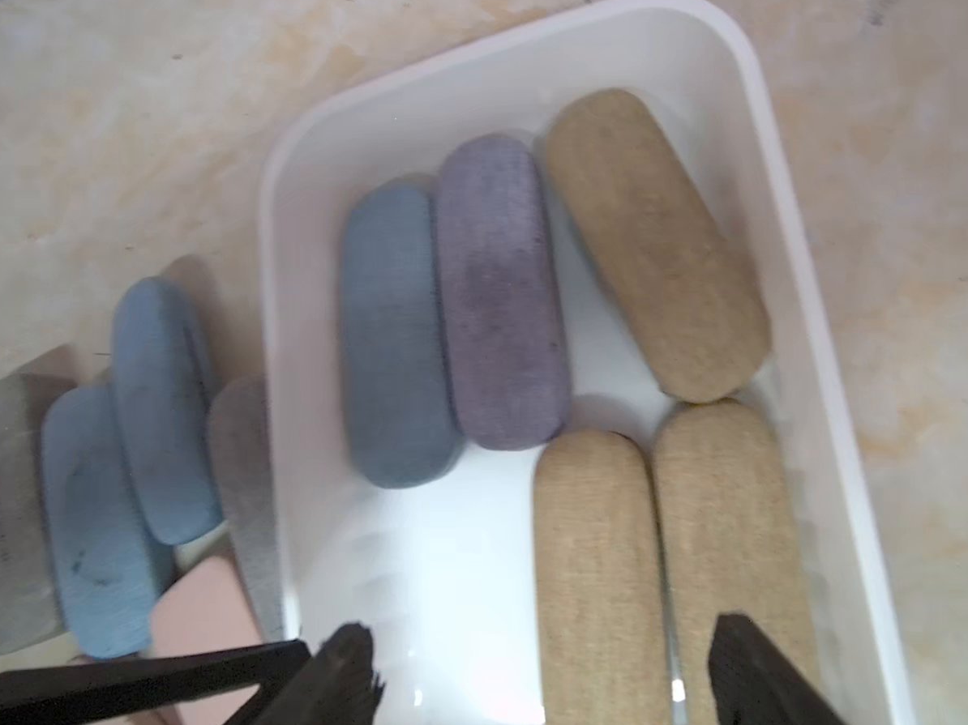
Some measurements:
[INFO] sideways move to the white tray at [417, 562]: Left: 7.0 cm
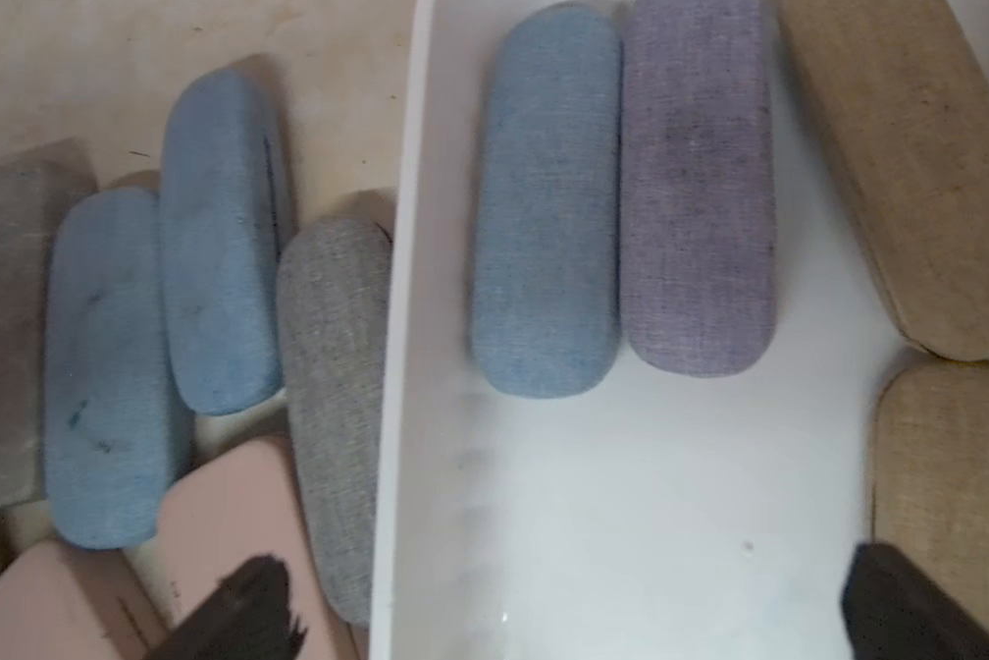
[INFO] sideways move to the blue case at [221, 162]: Left: 17.0 cm
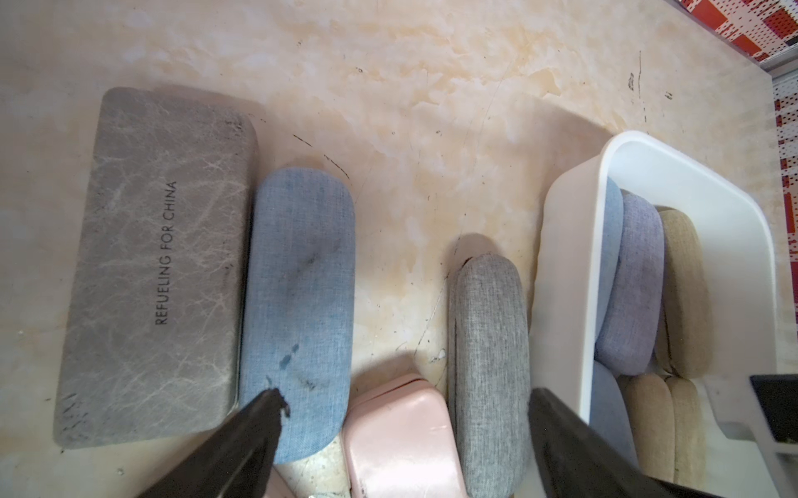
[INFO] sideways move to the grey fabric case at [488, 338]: Right: 6.1 cm
